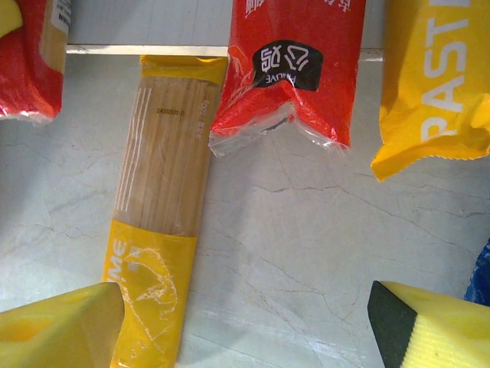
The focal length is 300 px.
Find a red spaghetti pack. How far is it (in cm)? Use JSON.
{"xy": [293, 51], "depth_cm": 14.0}
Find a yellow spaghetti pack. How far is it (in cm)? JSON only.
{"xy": [434, 114], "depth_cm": 13.0}
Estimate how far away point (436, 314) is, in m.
0.068
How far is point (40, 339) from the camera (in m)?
0.062
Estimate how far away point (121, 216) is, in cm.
25.9
